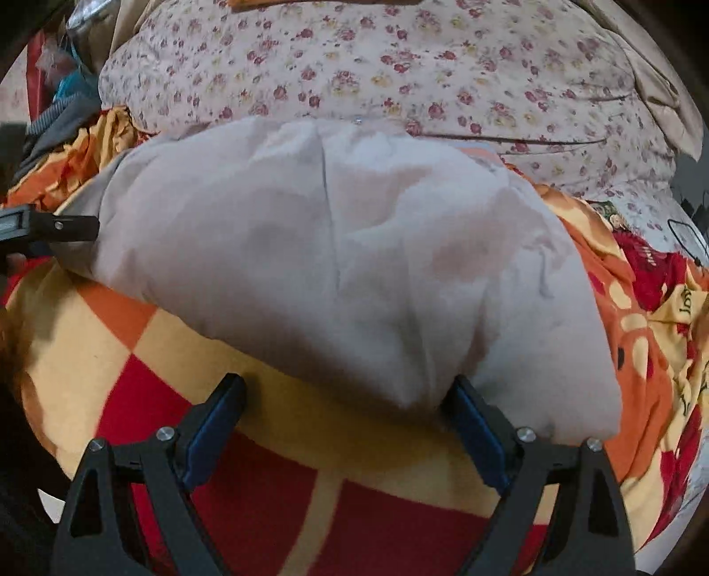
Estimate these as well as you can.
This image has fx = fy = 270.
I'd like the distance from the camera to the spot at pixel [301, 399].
The spot at pixel [301, 399] sits about 0.112m away.
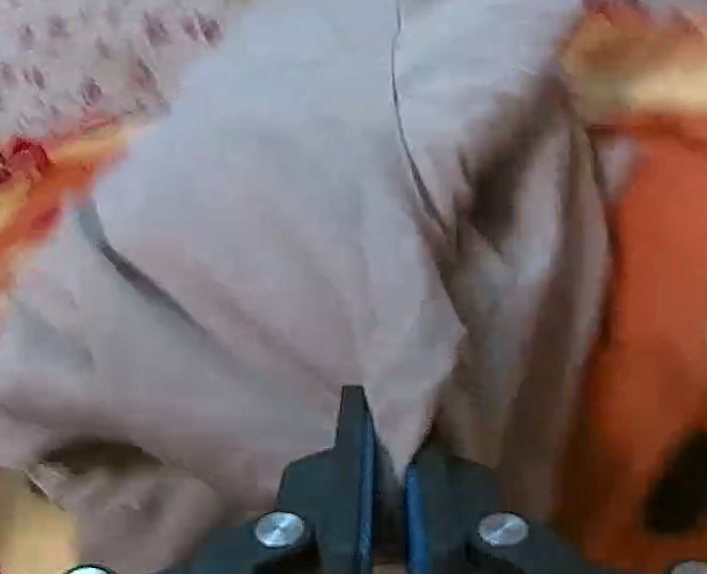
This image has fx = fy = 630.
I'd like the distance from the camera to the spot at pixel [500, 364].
The spot at pixel [500, 364] sits about 0.138m away.
